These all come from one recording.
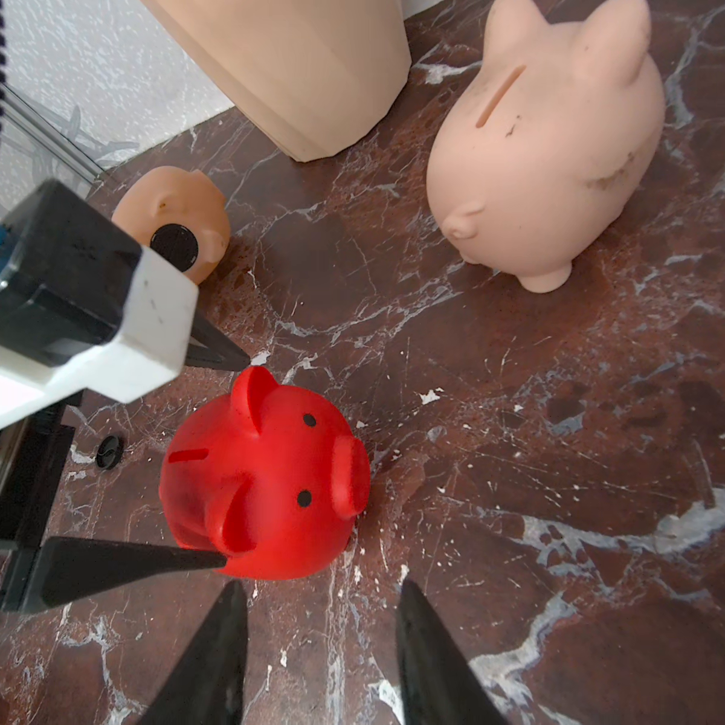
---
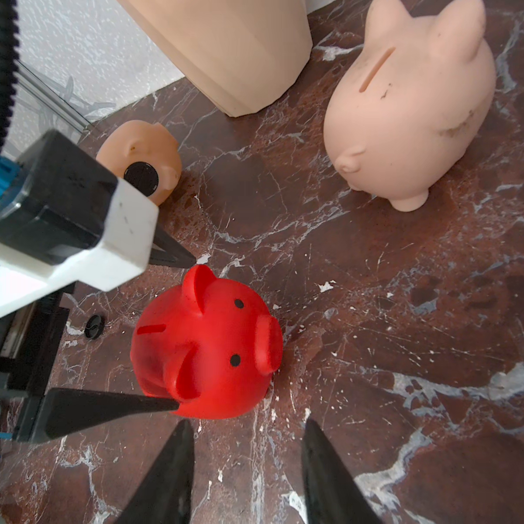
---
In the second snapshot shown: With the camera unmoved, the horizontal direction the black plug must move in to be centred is right.
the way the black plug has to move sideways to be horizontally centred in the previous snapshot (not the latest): right.
